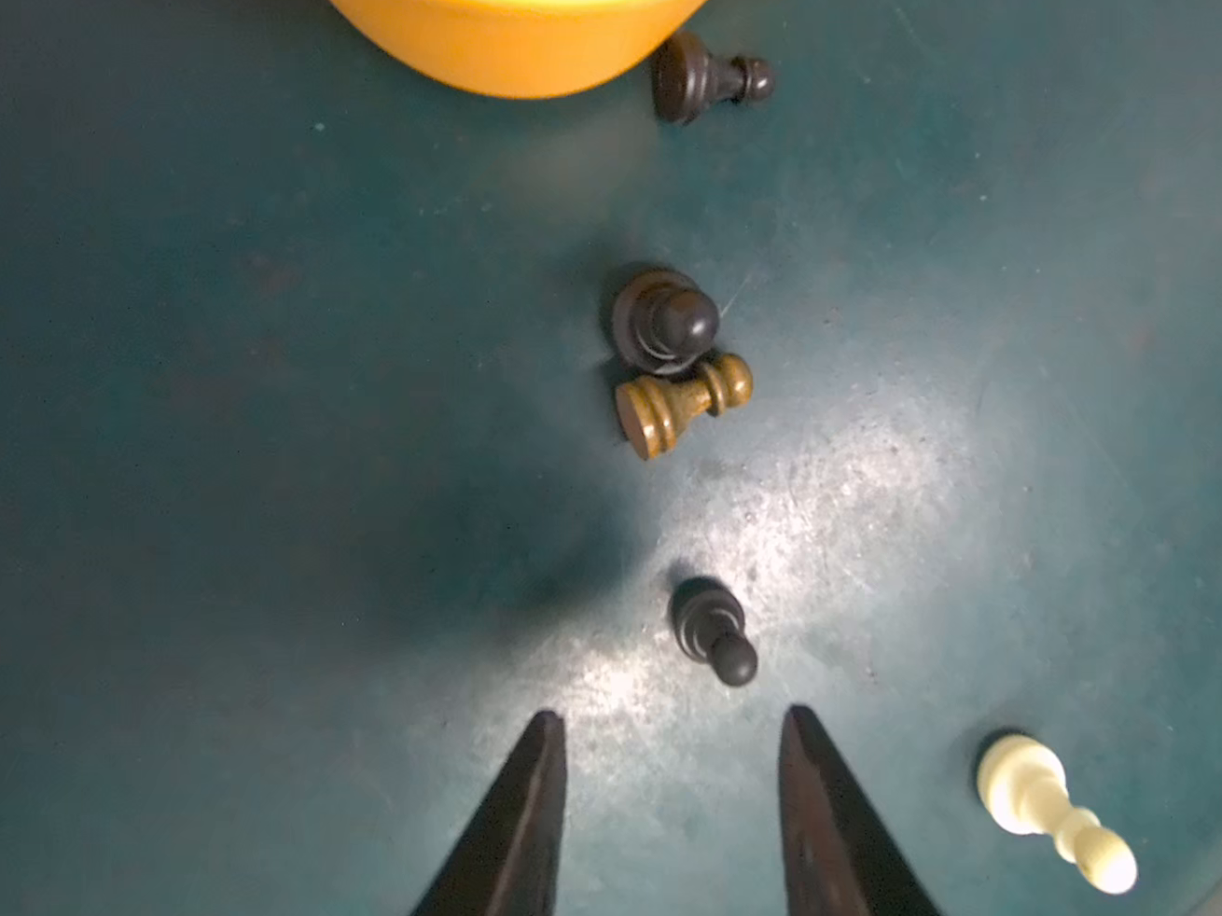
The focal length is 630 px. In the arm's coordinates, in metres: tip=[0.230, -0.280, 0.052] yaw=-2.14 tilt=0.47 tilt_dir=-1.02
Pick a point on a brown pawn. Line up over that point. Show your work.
Brown pawn: pixel (656, 409)
Where the gripper would land: (630, 644)
Gap right in the image ≈ 0.003 m
Gap up in the image ≈ 0.048 m
Image right, in the arm's axes = (cos(yaw), sin(yaw)) = (cos(-2.14), sin(-2.14)) = (-0.539, -0.842)
Image up, in the arm's axes = (-sin(yaw), cos(yaw)) = (0.842, -0.539)
Move = gap right × image right + gap up × image up = 0.003 × (-0.539, -0.842) + 0.048 × (0.842, -0.539) = (0.039, -0.028) m
Target = tip + move = (0.230, -0.280) + (0.039, -0.028) = (0.269, -0.308) m
Distance to move = √(0.039² + (-0.028)²) = 0.048 m
Lined up before moving (within 0.02 m)? 0.048 ≥ 0.02, so no
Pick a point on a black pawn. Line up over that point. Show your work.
Black pawn: pixel (700, 78)
Where the gripper would land: (630, 644)
Gap right in the image ≈ 0.011 m
Gap up in the image ≈ 0.105 m
Image right, in the arm's axes = (cos(yaw), sin(yaw)) = (cos(-2.14), sin(-2.14)) = (-0.539, -0.842)
Image up, in the arm's axes = (-sin(yaw), cos(yaw)) = (0.842, -0.539)
Move = gap right × image right + gap up × image up = 0.011 × (-0.539, -0.842) + 0.105 × (0.842, -0.539) = (0.082, -0.066) m
Target = tip + move = (0.230, -0.280) + (0.082, -0.066) = (0.312, -0.346) m
Distance to move = √(0.082² + (-0.066)²) = 0.105 m
Lined up before moving (within 0.02 m)? 0.105 ≥ 0.02, so no
